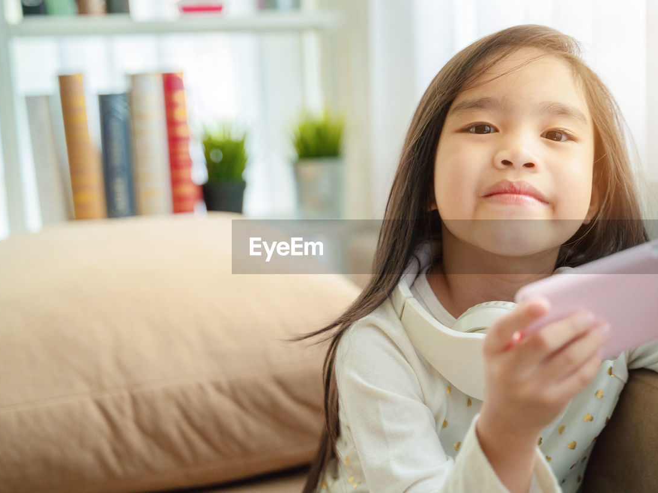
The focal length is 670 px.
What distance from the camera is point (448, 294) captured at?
2.23 ft

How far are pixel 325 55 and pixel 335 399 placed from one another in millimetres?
1528

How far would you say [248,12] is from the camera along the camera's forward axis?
2080mm

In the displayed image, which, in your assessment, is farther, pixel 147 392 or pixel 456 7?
pixel 456 7

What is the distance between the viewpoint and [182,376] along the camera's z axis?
0.82m

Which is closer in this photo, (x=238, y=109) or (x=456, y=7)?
(x=456, y=7)

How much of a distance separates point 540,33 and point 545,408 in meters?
0.39

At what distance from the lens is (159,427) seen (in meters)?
0.80

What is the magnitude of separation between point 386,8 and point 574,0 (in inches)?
31.4

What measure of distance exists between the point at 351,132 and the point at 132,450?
53.3 inches

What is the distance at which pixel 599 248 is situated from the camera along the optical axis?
712 millimetres

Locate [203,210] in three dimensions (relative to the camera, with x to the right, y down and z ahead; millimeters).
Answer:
(-377, -109, 2032)

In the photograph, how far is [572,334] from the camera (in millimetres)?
382

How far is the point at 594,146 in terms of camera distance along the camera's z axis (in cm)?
64

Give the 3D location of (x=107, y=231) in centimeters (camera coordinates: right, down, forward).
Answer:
(-41, -3, 124)

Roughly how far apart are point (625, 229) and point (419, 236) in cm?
22

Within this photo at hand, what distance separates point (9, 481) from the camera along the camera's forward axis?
0.76m

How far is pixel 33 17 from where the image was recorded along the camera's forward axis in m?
1.79

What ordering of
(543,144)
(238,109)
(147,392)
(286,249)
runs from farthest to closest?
(238,109) > (286,249) > (147,392) > (543,144)

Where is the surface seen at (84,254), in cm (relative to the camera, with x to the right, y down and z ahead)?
(-38, 1, 105)

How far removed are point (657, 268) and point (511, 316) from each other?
11cm

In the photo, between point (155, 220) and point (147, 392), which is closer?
point (147, 392)

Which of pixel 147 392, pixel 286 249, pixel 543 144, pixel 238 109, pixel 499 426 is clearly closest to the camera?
pixel 499 426
